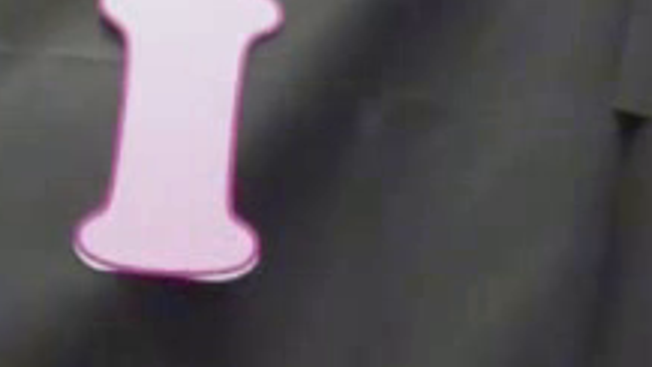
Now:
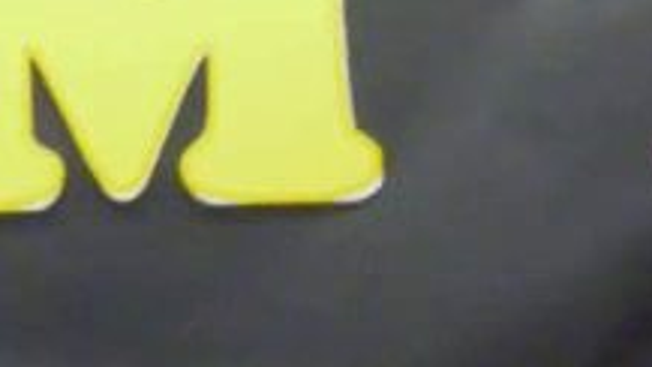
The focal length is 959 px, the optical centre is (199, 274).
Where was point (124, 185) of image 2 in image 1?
out of view
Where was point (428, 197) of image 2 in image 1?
out of view
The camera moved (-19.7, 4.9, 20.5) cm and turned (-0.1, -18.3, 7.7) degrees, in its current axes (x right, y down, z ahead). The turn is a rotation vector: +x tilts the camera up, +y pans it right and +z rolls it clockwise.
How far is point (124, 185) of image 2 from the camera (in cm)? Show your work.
Match in image 1: out of view, so can't triangulate
Depth ≈ 72.8 cm
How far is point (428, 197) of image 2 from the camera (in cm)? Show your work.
Match in image 1: out of view, so can't triangulate
Depth ≈ 70.5 cm
